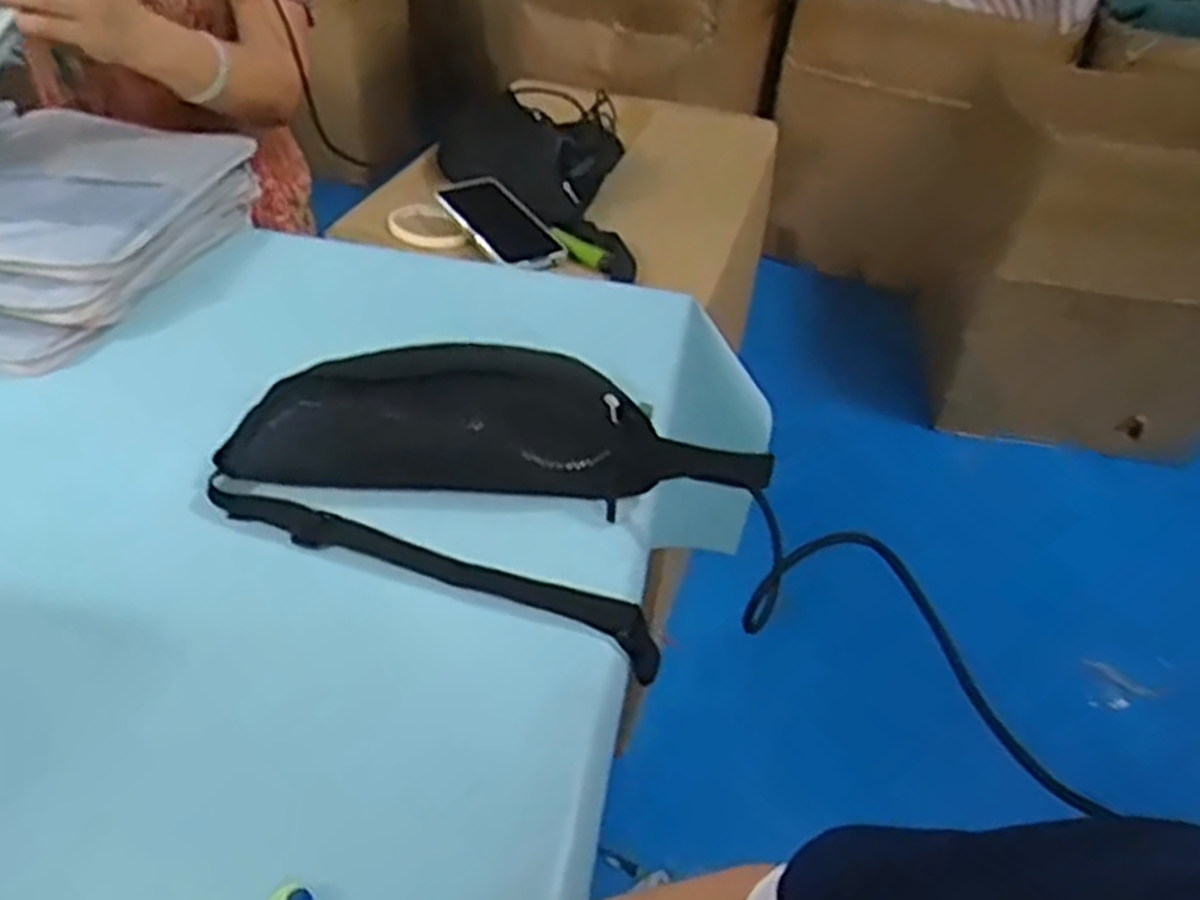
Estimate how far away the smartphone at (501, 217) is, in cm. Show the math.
Edge pixels: (460, 182), (547, 269)
True size across the line of sight ≈ 12.7 cm
Apparent size = √((547 − 460)² + (269 − 182)²) = 123 px
Focal length ≈ 960 px
Distance = focal length × true size ÷ apparent size = 960 × 12.7 ÷ 123 = 99.1 cm
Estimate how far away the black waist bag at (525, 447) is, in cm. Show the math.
Edge pixels: (213, 468), (658, 650)
True size across the line of sight ≈ 31.5 cm
Apparent size = √((658 − 213)² + (650 − 468)²) = 481 px
Distance = focal length × true size ÷ apparent size = 960 × 31.5 ÷ 481 = 62.9 cm
